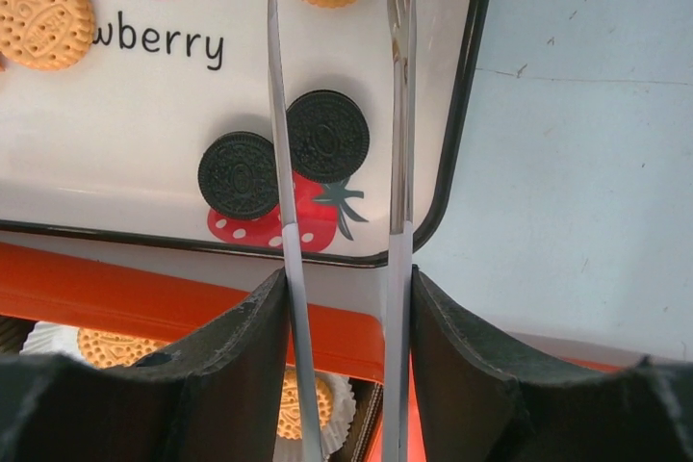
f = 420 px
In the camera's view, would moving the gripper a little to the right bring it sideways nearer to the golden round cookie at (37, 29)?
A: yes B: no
B
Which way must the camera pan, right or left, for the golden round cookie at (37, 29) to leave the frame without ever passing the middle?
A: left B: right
B
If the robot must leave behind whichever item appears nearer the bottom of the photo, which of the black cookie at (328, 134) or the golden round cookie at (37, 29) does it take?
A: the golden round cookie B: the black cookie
A
